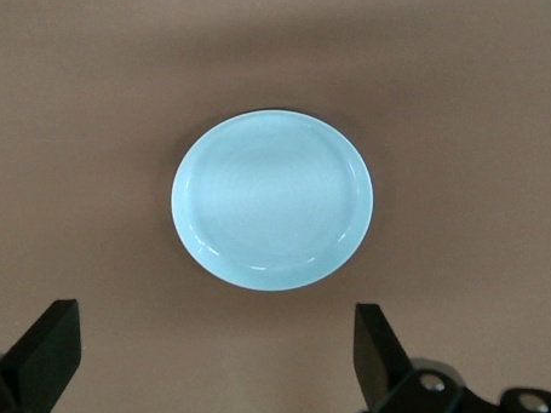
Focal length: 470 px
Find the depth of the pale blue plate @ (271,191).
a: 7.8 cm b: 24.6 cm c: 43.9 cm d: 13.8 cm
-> c
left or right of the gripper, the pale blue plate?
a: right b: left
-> a
